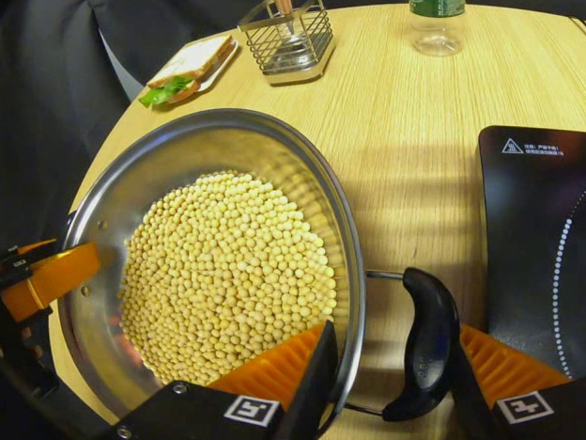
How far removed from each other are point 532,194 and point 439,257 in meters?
0.076

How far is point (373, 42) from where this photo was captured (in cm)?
33.8

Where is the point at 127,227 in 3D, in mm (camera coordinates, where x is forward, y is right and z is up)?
(251, -153, -8)

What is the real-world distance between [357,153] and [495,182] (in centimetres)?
12.6

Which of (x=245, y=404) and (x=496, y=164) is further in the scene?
(x=496, y=164)

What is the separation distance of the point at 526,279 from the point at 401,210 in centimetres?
10.9

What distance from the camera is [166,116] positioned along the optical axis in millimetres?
427

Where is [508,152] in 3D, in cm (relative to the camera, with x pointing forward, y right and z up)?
(15.5, 13.2, 5.0)

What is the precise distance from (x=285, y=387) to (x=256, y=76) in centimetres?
41.3

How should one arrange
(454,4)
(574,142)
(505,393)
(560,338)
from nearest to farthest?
(505,393)
(560,338)
(574,142)
(454,4)

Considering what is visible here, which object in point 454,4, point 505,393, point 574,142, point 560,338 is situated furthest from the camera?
point 454,4

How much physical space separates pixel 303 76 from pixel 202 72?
0.533ft

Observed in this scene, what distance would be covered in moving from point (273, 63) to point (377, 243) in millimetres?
280

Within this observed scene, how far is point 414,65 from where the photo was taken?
28.8cm

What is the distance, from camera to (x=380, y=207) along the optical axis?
22.0cm

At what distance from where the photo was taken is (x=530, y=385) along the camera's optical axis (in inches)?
2.52

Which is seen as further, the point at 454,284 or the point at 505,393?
the point at 454,284

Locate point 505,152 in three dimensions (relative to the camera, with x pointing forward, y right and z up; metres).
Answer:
(0.156, 0.130, 0.050)

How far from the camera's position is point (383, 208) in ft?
0.717

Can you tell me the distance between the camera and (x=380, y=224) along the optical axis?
0.213 m

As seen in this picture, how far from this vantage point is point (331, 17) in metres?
0.425

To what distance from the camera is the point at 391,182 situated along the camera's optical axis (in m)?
0.226
